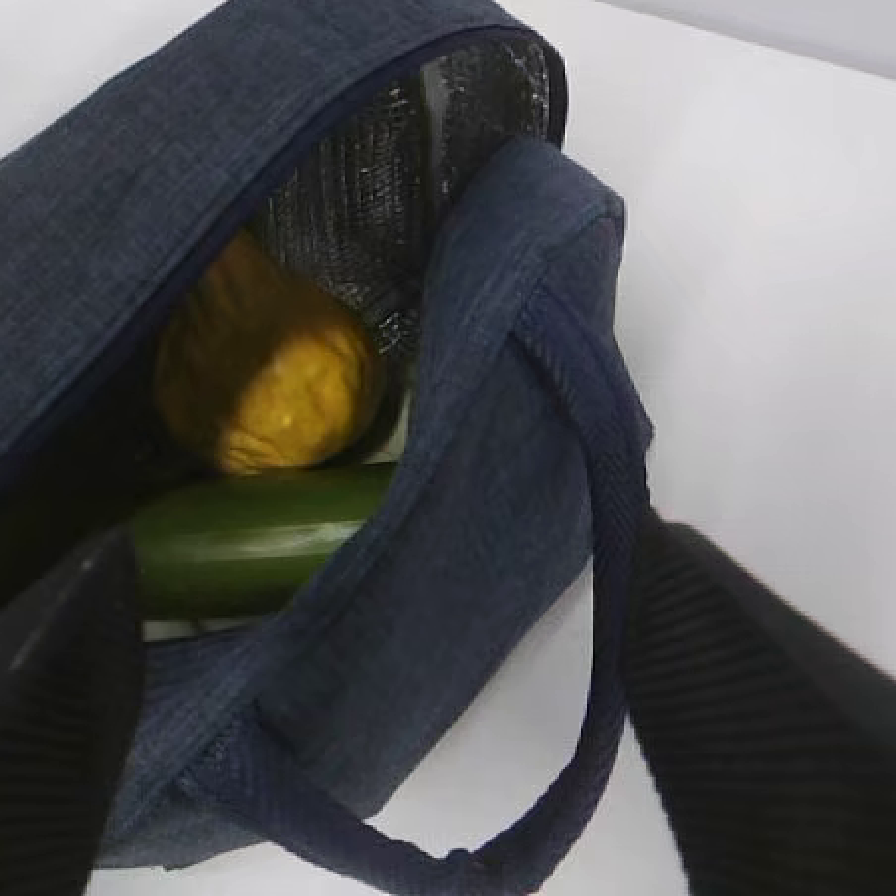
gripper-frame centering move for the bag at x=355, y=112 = 0.004 m left, then 0.039 m up
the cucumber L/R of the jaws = Left
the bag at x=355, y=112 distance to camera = 0.213 m
